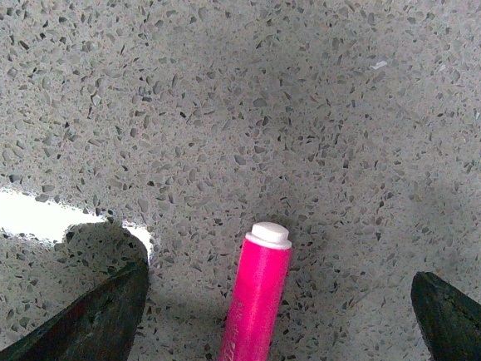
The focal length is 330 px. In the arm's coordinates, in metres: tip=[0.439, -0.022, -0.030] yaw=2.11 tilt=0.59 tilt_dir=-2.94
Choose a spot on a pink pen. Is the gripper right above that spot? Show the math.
Pink pen: pixel (266, 251)
Spot straight below the gripper: (278, 278)
Offset right in the picture: about -0.004 m
Offset up in the picture: about 0.008 m
Picture right, in the arm's axes = (cos(yaw), sin(yaw)) = (cos(2.11), sin(2.11)) = (-0.513, 0.858)
Picture up, in the arm's axes = (-sin(yaw), cos(yaw)) = (-0.858, -0.513)
Move = offset right * picture right + offset up * picture up = -0.004 * (-0.513, 0.858) + 0.008 * (-0.858, -0.513) = (-0.005, -0.008) m
New position = tip + move = (0.439, -0.022) + (-0.005, -0.008) = (0.434, -0.030) m
Distance to move = sqrt((-0.005)^2 + (-0.008)^2) = 0.009 m
Lined up (within 0.02 m)? 0.009 < 0.02, so yes
